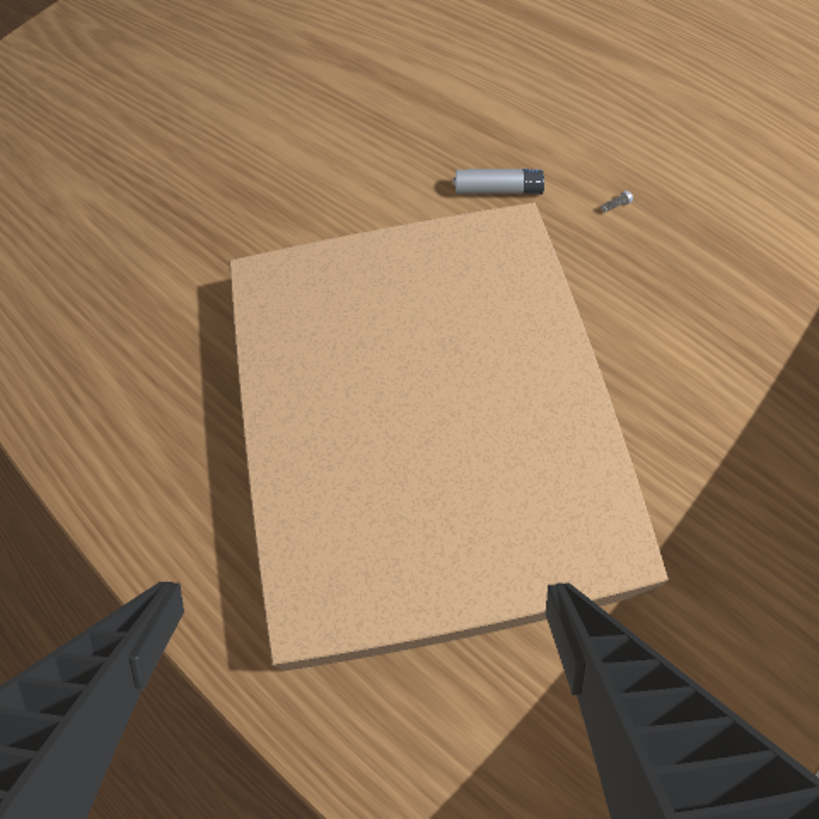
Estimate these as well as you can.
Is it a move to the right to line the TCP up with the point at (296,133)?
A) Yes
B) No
B
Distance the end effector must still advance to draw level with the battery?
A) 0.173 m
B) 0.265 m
B
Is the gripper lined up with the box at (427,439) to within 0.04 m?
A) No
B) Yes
B
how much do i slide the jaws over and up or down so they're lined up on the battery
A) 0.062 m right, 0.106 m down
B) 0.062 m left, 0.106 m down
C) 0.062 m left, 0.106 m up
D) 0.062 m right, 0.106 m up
D
